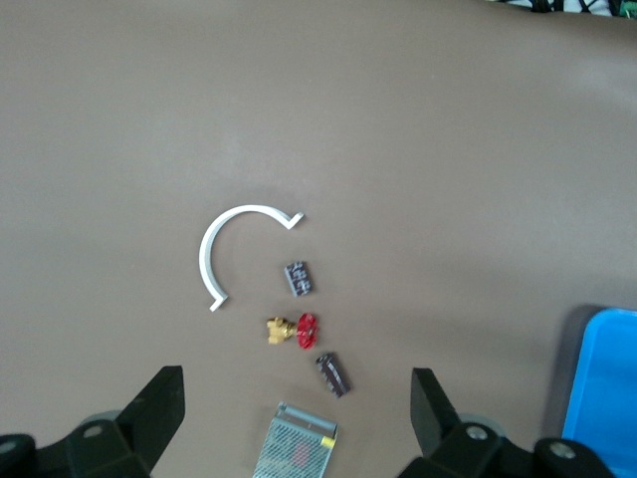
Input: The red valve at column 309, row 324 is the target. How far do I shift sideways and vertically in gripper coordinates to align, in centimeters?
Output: 0.9 centimeters left and 8.9 centimeters down
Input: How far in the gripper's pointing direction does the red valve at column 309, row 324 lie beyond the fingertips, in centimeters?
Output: 38.7 centimeters
